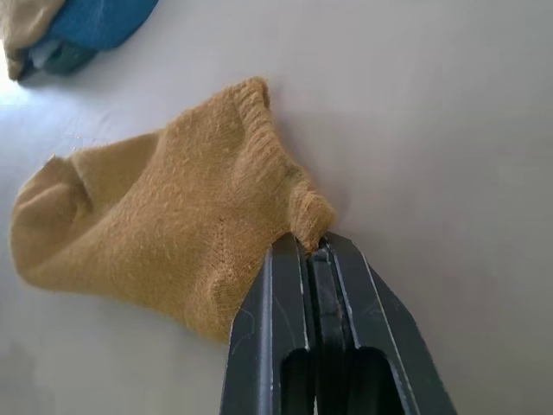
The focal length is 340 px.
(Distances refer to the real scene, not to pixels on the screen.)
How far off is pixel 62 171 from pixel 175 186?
0.254 ft

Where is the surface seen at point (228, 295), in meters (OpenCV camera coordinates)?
(-0.013, 0.025, 0.099)

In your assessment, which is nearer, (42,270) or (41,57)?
(42,270)

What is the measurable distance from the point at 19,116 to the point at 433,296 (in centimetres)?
35.3

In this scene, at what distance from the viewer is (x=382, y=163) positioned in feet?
0.33

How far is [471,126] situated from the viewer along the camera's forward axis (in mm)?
94

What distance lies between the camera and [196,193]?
0.12 meters

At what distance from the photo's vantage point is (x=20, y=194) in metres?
0.16

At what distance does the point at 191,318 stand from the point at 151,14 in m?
0.20

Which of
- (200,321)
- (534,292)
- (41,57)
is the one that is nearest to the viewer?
(534,292)

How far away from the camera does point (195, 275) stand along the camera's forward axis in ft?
0.36

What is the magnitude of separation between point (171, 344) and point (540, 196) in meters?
0.12

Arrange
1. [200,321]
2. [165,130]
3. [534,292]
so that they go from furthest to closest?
[165,130], [200,321], [534,292]

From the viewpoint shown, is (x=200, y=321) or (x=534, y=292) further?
(x=200, y=321)

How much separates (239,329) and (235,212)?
0.169 feet

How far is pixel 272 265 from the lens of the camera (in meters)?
0.07

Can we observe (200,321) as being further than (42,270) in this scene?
No

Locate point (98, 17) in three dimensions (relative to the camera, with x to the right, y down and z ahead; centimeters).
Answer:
(-11.6, -12.6, 22.2)

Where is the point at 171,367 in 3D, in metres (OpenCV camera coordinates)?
(-0.035, 0.055, 0.117)

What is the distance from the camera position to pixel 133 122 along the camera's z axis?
188 millimetres

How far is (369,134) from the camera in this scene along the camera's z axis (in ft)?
0.35

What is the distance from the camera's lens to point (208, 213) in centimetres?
11.3

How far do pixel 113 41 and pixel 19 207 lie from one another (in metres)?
0.13
